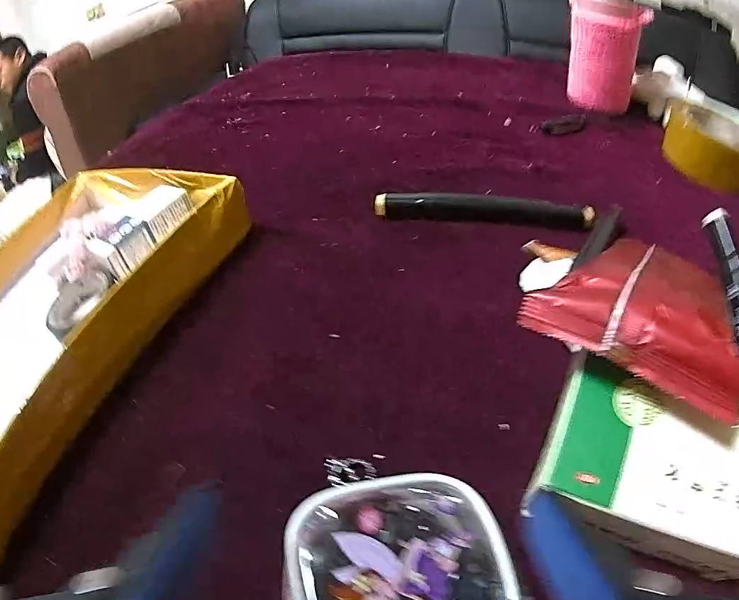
depth to the pink bottle at x=601, y=58 = 38.4 centimeters
farther from viewpoint the green-white box at x=665, y=477 vs the tray at x=96, y=335 = the tray
the surface at x=524, y=548 vs the black pen at x=480, y=211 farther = the black pen at x=480, y=211
viewer distance to the yellow tape roll at x=711, y=154 = 30.4 centimeters
farther from camera (the surface at x=464, y=209 vs the surface at x=269, y=442) = the surface at x=464, y=209
estimated depth of the surface at x=311, y=485 = 17.5 centimeters
shallower of the surface at x=724, y=319 and the surface at x=194, y=166 = the surface at x=724, y=319
the surface at x=94, y=430 distance to camera = 20.6 centimeters
